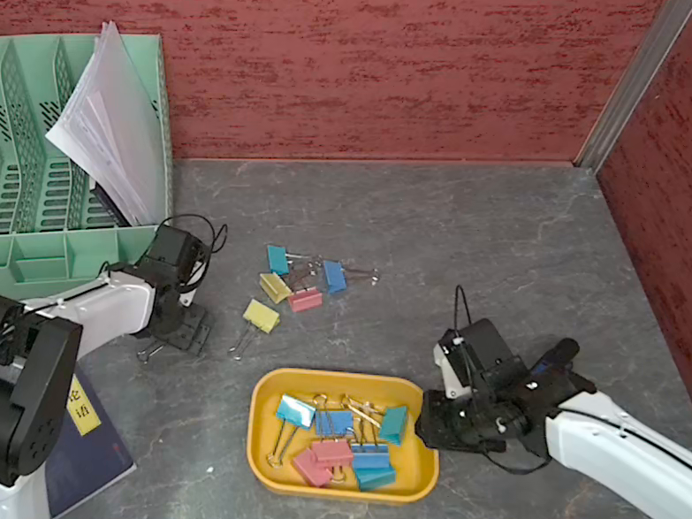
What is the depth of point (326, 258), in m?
1.092
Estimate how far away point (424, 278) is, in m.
1.071
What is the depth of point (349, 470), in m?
0.861
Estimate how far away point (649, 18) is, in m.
1.030
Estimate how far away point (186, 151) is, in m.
1.257
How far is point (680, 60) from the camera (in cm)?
101.3
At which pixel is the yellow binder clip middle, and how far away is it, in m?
(259, 316), 1.005 m
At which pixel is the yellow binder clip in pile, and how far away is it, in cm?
(271, 285), 103.4 cm
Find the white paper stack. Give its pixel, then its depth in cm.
(113, 127), 96.1 cm
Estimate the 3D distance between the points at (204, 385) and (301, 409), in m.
0.151
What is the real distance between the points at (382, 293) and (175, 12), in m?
0.562
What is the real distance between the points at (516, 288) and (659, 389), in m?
0.244
